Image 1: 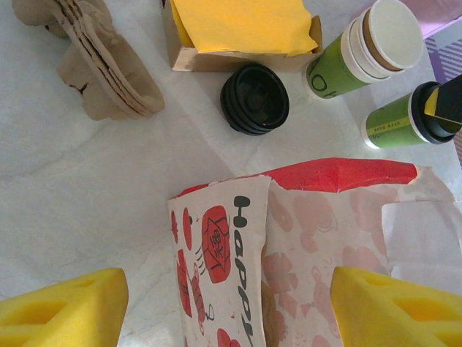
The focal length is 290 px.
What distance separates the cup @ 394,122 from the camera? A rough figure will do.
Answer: 42 cm.
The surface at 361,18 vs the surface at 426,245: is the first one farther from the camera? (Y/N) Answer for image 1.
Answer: Y.
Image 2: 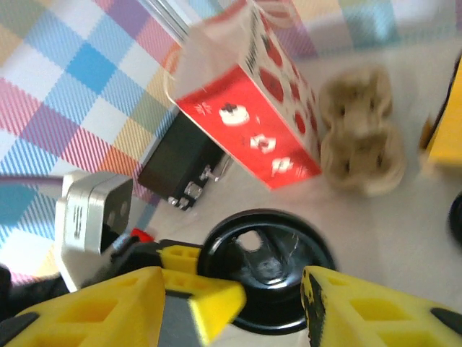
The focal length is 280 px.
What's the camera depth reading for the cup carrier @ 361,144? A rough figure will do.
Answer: 43 cm.
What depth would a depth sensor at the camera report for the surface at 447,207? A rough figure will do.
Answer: 36 cm.
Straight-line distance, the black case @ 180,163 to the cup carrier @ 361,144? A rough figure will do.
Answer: 39 cm.
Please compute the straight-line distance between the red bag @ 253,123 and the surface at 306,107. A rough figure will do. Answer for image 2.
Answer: 13 cm.
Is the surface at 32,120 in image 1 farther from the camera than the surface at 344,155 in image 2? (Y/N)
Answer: N.
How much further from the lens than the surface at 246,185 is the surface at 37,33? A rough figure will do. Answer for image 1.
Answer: 17 cm.
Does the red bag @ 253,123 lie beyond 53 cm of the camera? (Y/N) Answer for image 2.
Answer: N.
